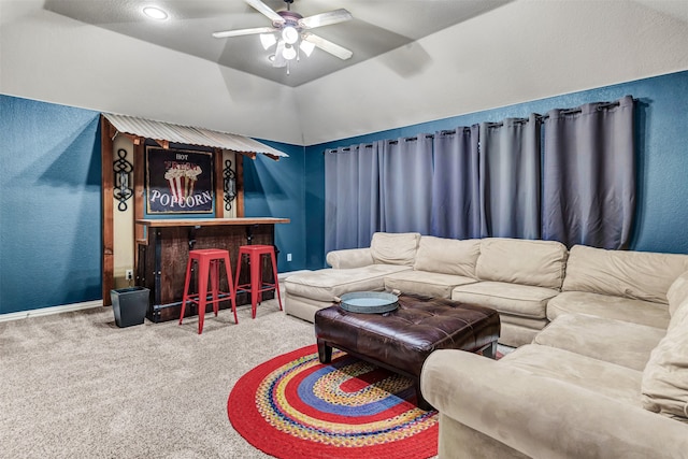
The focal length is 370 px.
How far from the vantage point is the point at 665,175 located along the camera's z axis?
311 centimetres

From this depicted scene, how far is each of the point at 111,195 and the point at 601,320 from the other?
4.80 metres

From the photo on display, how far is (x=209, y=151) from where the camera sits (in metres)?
5.15

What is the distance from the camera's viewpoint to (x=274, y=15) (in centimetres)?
274

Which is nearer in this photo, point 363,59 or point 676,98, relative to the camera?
point 676,98

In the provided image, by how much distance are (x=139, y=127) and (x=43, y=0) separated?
4.37ft

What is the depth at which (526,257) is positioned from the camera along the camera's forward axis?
135 inches

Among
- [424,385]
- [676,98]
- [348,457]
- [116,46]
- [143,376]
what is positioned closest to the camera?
[424,385]

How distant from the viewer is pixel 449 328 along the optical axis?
7.29 ft

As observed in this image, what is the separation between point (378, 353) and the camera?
2.20 meters

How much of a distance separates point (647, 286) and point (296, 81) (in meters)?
4.43

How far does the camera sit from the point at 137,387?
2.36 m

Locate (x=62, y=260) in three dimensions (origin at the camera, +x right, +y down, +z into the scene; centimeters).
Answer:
(-306, 34, 407)

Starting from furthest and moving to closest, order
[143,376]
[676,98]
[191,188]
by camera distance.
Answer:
1. [191,188]
2. [676,98]
3. [143,376]

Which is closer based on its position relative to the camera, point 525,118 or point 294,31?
point 294,31

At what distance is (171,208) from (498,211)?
3986 millimetres

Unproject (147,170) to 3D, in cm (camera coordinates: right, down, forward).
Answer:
(-242, -73, 461)

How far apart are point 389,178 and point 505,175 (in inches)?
62.2

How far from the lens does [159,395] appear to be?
227 cm

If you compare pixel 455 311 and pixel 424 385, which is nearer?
pixel 424 385

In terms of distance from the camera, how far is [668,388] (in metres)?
1.05

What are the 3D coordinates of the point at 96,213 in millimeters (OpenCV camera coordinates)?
(-2831, -184, 4266)

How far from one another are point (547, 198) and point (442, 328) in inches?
86.8
